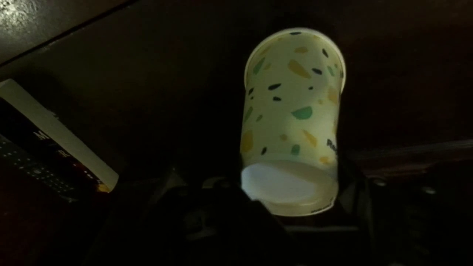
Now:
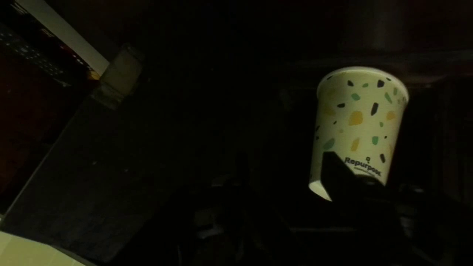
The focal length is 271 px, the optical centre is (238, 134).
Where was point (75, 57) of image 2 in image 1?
[86, 173]
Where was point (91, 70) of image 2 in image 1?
[100, 183]
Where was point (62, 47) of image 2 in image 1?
[75, 164]
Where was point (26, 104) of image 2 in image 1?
[22, 226]
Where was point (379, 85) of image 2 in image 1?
moved
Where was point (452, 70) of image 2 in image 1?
[442, 156]
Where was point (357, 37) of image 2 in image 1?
[358, 136]
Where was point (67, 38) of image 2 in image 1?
[80, 156]
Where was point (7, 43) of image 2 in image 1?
[21, 167]
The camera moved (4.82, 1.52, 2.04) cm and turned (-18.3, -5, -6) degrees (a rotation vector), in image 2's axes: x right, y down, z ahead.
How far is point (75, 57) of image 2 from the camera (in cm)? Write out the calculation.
Match in image 1: (86, 173)
Lens distortion: small
Corrected for the turn = (86, 173) rotated by (18.3, 5, 6) degrees = (115, 71)
Parallax in x = 115 - 75 = 40 px
Pixels from centre = 115 - 238 = -123 px
Depth = (focal length · move right - pixels from centre · move ahead) / parallax = (271 · 4.82 - (-123) · 2.04) / 40 = (1306.22 - (-250.92)) / 40 = 1557.14 / 40 = 38.9 cm
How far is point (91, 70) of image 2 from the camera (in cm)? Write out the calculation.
Match in image 1: (100, 183)
Lens distortion: small
Corrected for the turn = (100, 183) rotated by (18.3, 5, 6) degrees = (129, 83)
Parallax in x = 129 - 91 = 38 px
Pixels from centre = 129 - 238 = -109 px
Depth = (focal length · move right - pixels from centre · move ahead) / parallax = (271 · 4.82 - (-109) · 2.04) / 38 = (1306.22 - (-222.36)) / 38 = 1528.58 / 38 = 40.2 cm
